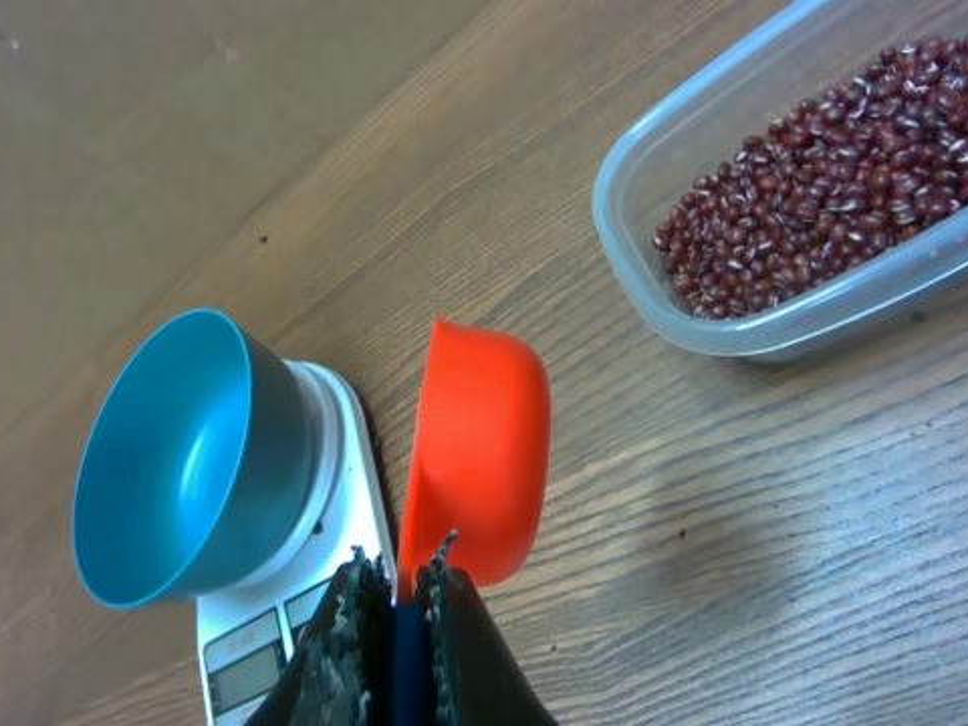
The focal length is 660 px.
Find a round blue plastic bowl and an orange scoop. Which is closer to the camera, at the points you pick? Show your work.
Round blue plastic bowl: at (198, 450), depth ≈ 43.8 cm
Orange scoop: at (480, 446), depth ≈ 12.2 cm
Comparison: 12.2 < 43.8
Answer: orange scoop
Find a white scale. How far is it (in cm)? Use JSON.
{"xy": [253, 616], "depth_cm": 38.3}
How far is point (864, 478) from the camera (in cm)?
24.2
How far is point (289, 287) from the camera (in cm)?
52.7
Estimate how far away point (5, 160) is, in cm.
52.6
